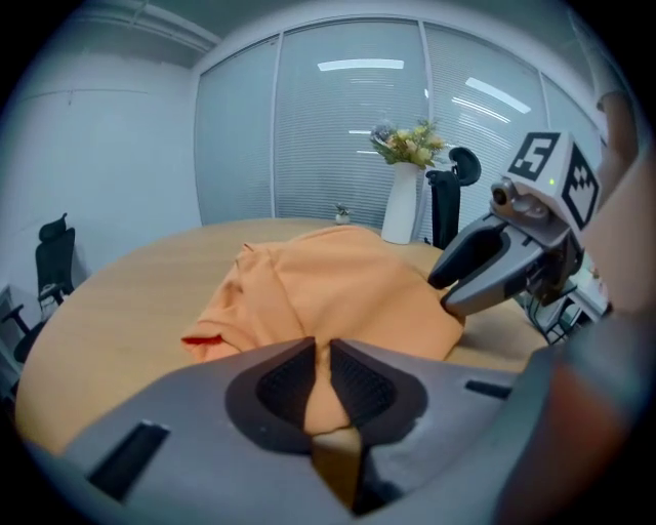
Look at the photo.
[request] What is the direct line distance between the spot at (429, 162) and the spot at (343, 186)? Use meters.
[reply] 0.725
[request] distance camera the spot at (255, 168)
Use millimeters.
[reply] 1107
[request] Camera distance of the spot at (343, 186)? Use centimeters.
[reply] 99.6
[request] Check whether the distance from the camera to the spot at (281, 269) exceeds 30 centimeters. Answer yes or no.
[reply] No.
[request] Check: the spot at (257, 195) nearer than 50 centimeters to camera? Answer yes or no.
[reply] No.
